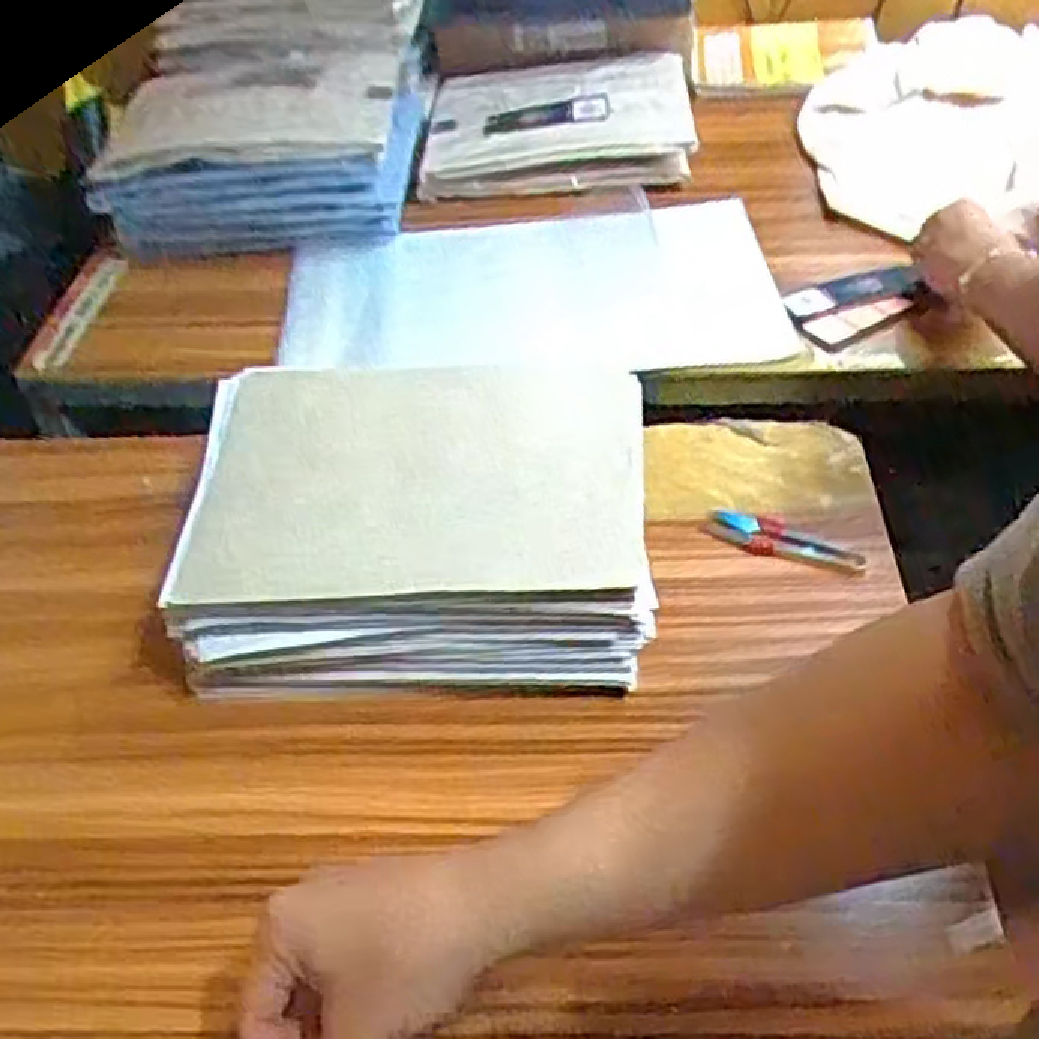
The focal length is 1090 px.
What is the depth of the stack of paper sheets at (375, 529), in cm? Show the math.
Edges: (156, 597), (656, 594)
True span ≈ 30.3 cm
Apparent span = √((656 − 156)² + (597 − 594)²) = 500 px
Depth = focal length × true span / apparent span = 1090 × 30.3 / 500 = 66.1 cm
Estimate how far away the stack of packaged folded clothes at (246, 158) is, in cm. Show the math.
Edges: (87, 173), (418, 144)
True span ≈ 29.6 cm
Apparent span = √((418 − 87)² + (173 − 144)²) = 332 px
Depth = focal length × true span / apparent span = 1090 × 29.6 / 332 = 97.2 cm
